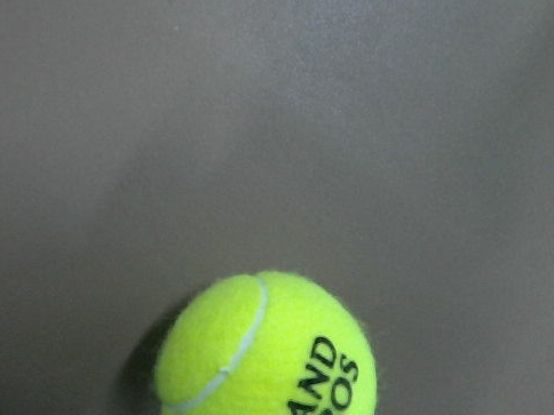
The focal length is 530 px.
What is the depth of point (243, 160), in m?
0.211
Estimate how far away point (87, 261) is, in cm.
20.3
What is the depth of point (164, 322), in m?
0.204
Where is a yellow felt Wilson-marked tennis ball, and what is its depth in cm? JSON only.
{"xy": [263, 343], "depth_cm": 15.1}
